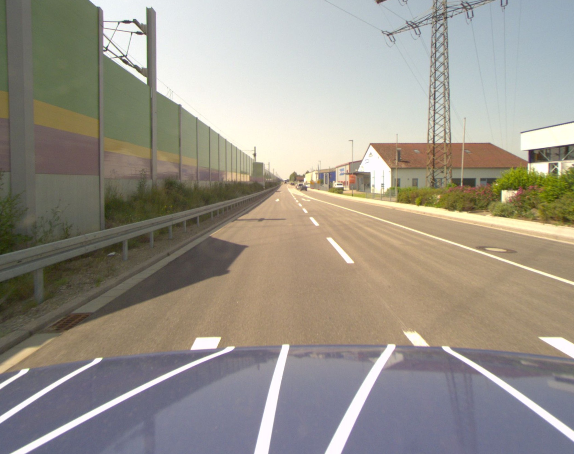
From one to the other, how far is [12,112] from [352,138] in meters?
39.0

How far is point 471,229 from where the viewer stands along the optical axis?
1205cm

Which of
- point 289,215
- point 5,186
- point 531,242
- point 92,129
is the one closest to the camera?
point 5,186

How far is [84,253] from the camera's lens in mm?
5362

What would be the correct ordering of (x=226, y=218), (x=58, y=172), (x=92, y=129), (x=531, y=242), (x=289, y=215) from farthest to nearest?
(x=289, y=215) → (x=226, y=218) → (x=531, y=242) → (x=92, y=129) → (x=58, y=172)

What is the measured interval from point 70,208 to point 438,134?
3943 cm

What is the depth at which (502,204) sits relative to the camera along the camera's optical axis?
14579 mm

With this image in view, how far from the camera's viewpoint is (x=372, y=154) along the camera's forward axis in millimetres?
53332

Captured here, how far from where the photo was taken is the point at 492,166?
145 ft

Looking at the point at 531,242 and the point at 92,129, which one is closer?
the point at 92,129

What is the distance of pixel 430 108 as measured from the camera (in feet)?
122

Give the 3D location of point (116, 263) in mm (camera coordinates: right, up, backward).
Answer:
(-3782, -777, -7067)

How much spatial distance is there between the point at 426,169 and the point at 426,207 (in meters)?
26.0

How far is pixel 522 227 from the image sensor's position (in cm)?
1208

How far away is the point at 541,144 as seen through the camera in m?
32.4

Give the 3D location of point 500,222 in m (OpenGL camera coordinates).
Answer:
(9.19, 0.26, -13.57)

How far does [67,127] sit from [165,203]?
7.26 metres

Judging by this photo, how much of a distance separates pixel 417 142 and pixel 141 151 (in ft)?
165

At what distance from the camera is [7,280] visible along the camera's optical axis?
12.8 feet

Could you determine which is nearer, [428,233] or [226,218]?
[428,233]

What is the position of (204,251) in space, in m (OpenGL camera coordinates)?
(-2.19, -0.63, -8.44)

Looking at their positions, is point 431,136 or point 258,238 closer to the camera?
point 258,238

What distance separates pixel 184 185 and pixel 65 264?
12.9m
